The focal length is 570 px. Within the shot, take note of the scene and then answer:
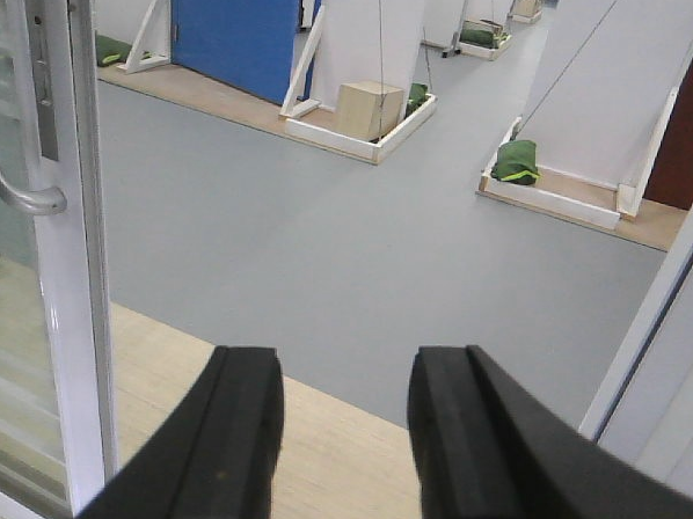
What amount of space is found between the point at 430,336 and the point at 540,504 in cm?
183.8

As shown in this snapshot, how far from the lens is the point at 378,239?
7.766 feet

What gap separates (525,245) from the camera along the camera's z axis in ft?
8.274

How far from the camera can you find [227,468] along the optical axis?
8.0 centimetres

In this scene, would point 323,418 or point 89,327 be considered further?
point 323,418

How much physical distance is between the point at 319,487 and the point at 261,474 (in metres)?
1.277

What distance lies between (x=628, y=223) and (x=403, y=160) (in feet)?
3.823

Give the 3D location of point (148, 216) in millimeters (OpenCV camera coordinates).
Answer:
(-769, -170, 2253)

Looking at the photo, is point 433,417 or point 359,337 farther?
point 359,337

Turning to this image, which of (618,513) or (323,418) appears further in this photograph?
(323,418)

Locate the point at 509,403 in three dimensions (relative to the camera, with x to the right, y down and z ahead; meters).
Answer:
(0.025, 0.022, 0.090)

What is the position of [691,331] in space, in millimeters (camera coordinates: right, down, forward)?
(255, 53, 431)

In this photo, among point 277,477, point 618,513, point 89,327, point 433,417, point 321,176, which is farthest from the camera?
point 321,176

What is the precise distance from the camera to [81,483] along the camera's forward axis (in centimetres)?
101.7

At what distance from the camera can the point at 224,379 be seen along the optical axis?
0.100 meters

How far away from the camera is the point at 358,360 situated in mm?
1700

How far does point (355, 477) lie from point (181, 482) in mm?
1318

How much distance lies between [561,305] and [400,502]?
1.156 metres

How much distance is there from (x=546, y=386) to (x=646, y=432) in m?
1.366

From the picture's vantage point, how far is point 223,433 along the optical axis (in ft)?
0.287

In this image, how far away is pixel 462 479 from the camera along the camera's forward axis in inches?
3.21

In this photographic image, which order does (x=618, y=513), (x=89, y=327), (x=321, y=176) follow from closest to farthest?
(x=618, y=513) < (x=89, y=327) < (x=321, y=176)

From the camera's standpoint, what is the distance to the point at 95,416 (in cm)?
93.4
